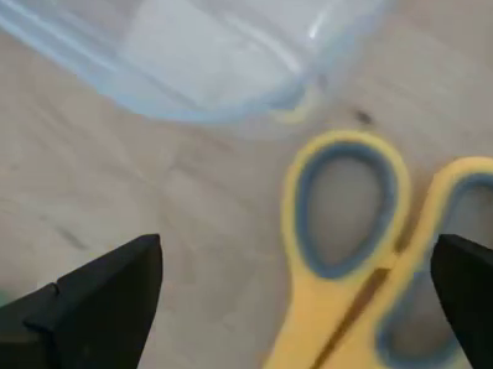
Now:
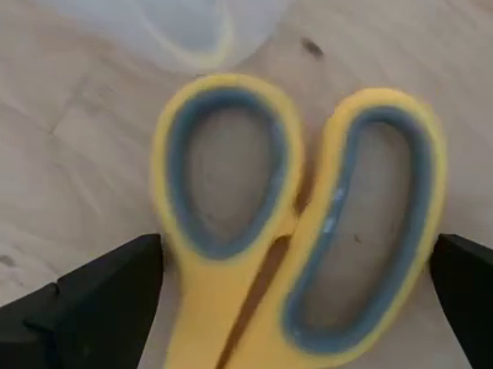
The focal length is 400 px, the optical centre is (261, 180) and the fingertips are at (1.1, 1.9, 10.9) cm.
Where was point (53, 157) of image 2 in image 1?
[160, 210]
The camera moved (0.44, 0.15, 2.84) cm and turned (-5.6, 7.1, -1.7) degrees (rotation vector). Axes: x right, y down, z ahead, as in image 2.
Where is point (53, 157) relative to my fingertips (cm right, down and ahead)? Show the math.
In image 1: (160, 210)
Lens distortion: small
Without the rotation = (160, 210) rotated by (5.6, -7.1, 1.7) degrees = (105, 167)
Disparity in x = 105 - 53 = 52 px
Pixels from centre = 105 - 261 = -156 px
Depth = (focal length × move right - pixels from centre × move ahead) / disparity = (400 × 0.44 - (-156) × 2.84) / 52 = (176 - (-443.04)) / 52 = 619.04 / 52 = 11.9 cm
Right of the camera = (x - centre x) × depth / focal length = (53 - 261) × 11.9 / 400 = -6.2 cm
Down from the camera = (y - centre y) × depth / focal length = (157 - 180) × 11.9 / 400 = -0.7 cm
From the fingertips = (right, down, depth) - fingertips = (-6.2, -0.7, 11.9) - (1.1, 1.9, 10.9) = (-7.3, -2.6, 1.0) cm
Between the fingers? no
